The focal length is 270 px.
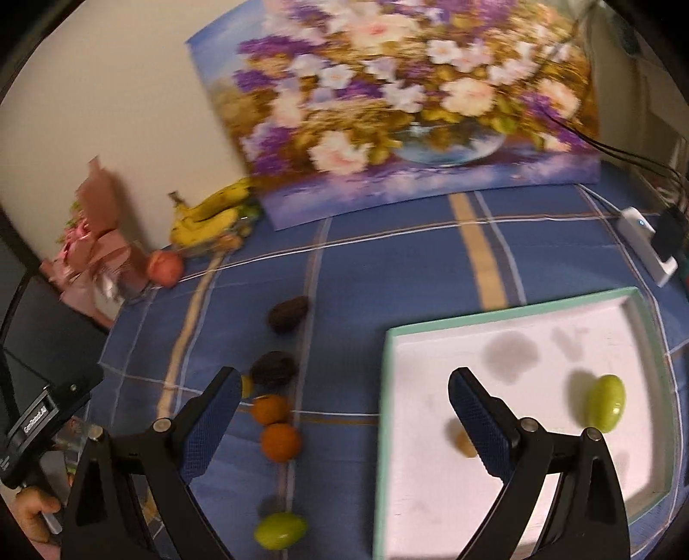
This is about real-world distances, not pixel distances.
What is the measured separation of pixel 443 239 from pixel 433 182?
105 millimetres

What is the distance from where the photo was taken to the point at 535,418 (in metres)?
0.165

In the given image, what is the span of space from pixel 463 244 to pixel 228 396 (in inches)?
11.47

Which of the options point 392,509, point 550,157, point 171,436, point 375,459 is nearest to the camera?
point 171,436

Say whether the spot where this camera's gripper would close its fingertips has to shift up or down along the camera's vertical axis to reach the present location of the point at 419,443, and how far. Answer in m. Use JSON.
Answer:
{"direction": "down", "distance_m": 0.090}

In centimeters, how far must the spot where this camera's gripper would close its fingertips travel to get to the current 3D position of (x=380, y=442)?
9.8

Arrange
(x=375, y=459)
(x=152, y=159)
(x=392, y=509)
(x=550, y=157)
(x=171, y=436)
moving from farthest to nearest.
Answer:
(x=152, y=159) → (x=550, y=157) → (x=375, y=459) → (x=392, y=509) → (x=171, y=436)

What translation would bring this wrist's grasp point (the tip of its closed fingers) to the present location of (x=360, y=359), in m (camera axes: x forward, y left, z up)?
(0.132, -0.016, -0.028)

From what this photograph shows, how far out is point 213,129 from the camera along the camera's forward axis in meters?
0.378

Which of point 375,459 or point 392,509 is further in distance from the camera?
point 375,459

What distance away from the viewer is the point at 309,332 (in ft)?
0.987

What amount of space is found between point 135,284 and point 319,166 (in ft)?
1.698

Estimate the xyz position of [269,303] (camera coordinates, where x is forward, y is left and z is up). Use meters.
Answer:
(0.348, 0.099, -0.011)

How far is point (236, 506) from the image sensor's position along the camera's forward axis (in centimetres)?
20.2

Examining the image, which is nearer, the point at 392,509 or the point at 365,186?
the point at 392,509

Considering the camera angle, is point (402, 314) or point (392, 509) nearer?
point (392, 509)

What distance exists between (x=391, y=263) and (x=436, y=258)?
0.179 feet

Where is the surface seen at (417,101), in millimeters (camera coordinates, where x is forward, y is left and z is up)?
(268, -97, 256)

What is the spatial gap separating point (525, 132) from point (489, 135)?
6.1 centimetres

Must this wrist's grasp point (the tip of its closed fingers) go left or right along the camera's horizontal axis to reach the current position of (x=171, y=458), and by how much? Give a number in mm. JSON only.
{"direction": "left", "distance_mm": 49}

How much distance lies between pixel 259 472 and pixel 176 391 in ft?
0.630

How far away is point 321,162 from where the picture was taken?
353 millimetres

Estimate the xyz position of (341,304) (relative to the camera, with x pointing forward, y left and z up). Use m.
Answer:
(0.306, 0.002, -0.010)

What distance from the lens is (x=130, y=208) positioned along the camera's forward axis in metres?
0.508

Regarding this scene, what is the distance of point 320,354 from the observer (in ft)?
0.921

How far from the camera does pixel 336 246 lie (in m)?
0.365

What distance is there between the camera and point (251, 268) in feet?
1.338
